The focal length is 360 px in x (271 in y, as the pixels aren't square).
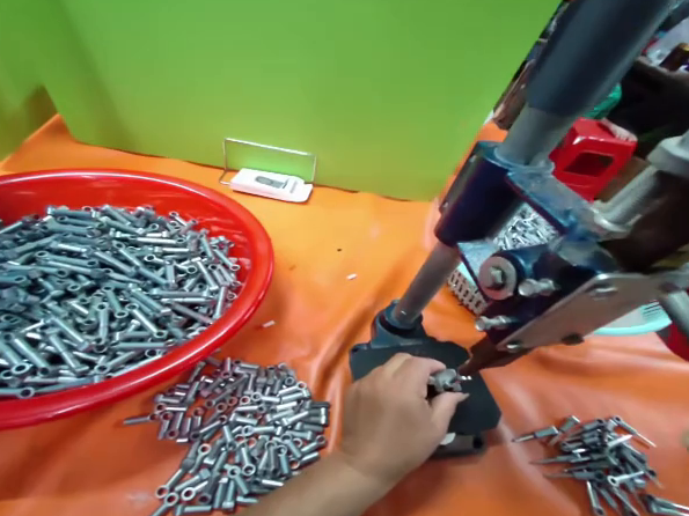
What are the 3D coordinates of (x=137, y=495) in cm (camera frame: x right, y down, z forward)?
(-15.9, 24.3, 27.2)

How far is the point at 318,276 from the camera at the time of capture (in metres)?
0.473

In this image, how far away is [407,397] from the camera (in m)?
0.269

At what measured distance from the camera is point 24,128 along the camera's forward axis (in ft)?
1.928

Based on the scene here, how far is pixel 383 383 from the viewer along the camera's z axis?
11.01 inches

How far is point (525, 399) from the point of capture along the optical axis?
1.241 ft

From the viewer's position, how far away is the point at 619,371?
417mm

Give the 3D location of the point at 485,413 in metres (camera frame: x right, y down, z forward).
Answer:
(0.133, 0.195, 0.327)

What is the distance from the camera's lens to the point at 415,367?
0.290 metres

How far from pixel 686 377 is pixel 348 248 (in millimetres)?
481

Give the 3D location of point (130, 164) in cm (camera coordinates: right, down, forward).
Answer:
(-34.6, -20.2, 60.8)

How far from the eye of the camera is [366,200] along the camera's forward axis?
2.073ft

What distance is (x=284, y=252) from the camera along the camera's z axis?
1.638 ft
